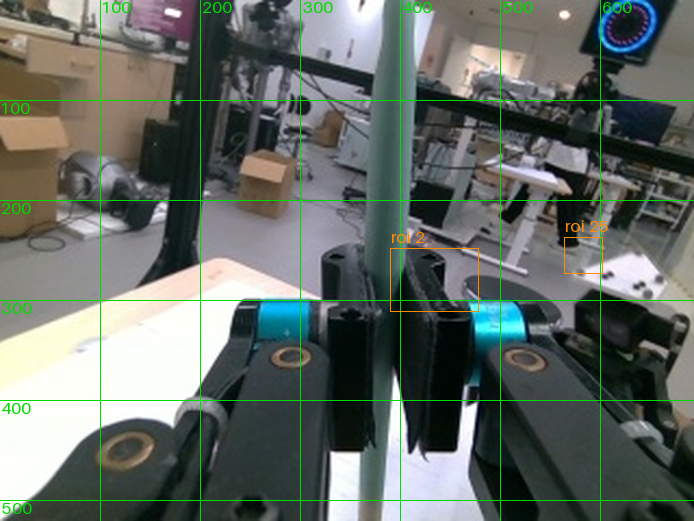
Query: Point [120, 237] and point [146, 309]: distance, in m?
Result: 1.83 meters
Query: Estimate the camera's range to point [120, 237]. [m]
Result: 2.22 meters
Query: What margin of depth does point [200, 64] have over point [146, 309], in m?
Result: 0.71 meters
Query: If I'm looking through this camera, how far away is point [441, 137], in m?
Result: 3.76 meters
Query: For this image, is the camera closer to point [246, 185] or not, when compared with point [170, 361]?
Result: no
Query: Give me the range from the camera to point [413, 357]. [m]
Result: 0.09 meters
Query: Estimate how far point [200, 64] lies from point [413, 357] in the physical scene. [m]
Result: 1.42 meters
